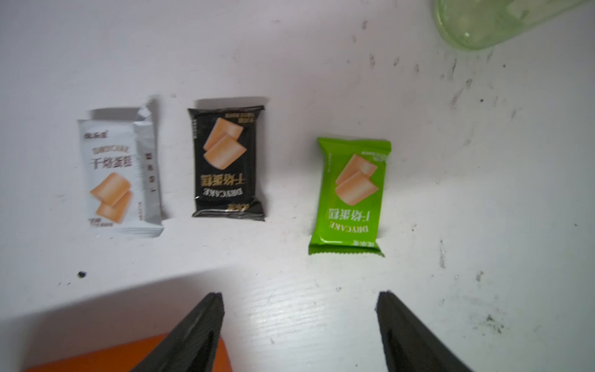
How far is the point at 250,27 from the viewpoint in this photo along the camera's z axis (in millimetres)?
152

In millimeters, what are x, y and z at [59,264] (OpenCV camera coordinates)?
(-189, 59, 165)

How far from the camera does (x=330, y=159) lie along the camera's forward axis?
0.14 meters

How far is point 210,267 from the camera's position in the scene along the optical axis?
164 millimetres

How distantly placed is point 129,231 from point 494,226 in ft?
0.90

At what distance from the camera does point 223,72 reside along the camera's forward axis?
0.505 ft

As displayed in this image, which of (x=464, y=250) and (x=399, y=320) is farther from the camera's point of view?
(x=464, y=250)

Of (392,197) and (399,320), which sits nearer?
(399,320)

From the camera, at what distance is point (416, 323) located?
0.242 ft

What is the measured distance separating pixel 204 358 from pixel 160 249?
109 millimetres

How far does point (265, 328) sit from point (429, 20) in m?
0.25

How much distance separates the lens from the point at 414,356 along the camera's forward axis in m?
0.07

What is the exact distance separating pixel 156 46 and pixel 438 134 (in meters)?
0.22

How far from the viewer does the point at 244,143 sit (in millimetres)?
143

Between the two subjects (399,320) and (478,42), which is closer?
(399,320)

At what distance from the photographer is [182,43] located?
0.15 metres

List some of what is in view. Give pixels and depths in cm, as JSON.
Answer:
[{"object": "white packet", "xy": [119, 173], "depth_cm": 14.6}, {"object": "black packet", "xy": [226, 162], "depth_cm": 14.4}, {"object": "green packet", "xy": [351, 197], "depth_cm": 14.5}]

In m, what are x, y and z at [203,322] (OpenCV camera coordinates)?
(-0.035, 0.048, 0.077)
